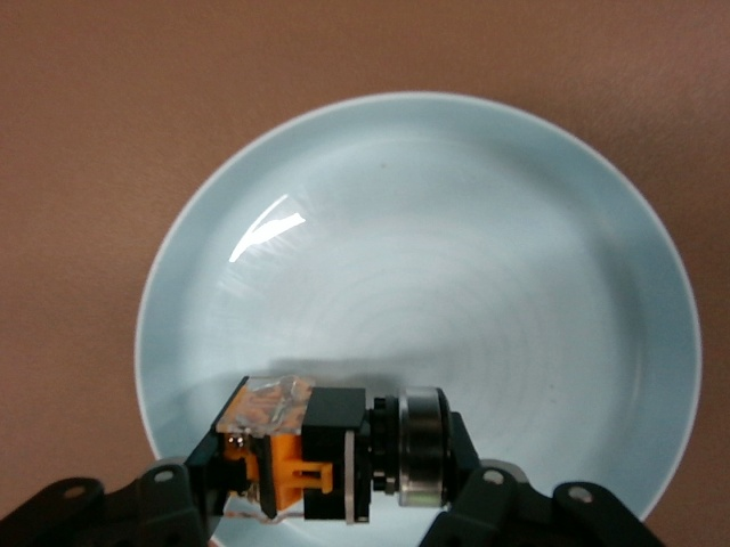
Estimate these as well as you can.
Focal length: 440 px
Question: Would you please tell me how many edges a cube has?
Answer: A cube has twelve edges.

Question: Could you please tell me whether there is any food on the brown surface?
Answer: No, there is no food on the brown surface.

Question: What's farther from the viewpoint: the surface at <217, 342> or the orange switch @ <331, 451>? Answer in JSON.
Answer: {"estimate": "surface at <217, 342>"}

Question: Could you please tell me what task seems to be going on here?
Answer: Gripping a small object over a dish

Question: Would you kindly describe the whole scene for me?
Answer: A black two-fingered gripper reaches in from the bottom of the view, with a small black, orange and clear object and a silvery round part between its fingers. Beneath it is a round, pale blue dish with a bright glare on its upper left. The dish rests on a plain brown surface.

